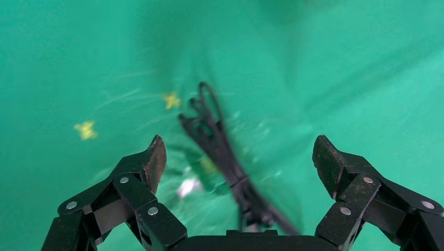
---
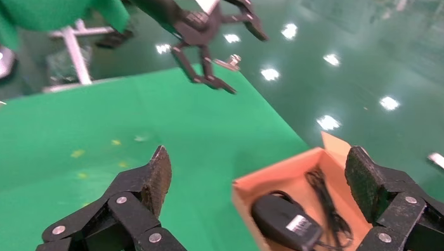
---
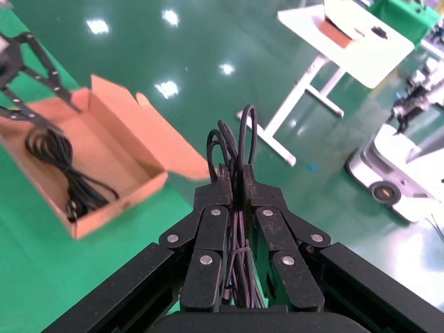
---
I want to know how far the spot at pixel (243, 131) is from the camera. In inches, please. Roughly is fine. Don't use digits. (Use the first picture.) Eight inches.
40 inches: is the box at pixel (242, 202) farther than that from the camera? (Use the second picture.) Nope.
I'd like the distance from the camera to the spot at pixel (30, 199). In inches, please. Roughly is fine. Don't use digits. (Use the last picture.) Eighteen inches.
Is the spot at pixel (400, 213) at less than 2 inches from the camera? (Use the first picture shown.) Nope.
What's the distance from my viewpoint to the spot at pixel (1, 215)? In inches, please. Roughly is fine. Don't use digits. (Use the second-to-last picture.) Sixteen inches.
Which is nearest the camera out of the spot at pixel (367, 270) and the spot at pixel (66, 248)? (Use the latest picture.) The spot at pixel (367, 270).
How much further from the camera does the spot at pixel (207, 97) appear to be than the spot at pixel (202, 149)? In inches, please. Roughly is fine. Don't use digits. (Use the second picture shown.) Five inches.
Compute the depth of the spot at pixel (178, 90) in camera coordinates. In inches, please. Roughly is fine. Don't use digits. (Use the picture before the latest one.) Twenty-six inches.
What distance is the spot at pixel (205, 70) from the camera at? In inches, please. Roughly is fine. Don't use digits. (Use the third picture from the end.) Eight inches.
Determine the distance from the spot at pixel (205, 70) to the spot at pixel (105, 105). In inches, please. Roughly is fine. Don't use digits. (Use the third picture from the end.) Three inches.
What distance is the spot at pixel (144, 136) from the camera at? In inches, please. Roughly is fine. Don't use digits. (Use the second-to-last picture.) Twenty-one inches.
